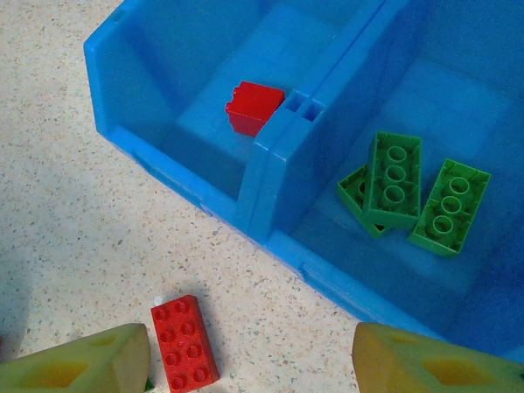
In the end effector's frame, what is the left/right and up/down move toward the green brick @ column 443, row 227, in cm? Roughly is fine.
right: 14 cm, down: 4 cm
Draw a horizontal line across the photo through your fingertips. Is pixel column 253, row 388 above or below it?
below
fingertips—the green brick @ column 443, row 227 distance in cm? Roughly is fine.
20 cm
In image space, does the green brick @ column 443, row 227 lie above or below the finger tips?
above
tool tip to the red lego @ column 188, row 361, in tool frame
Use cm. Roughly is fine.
left: 4 cm, down: 13 cm, forward: 10 cm
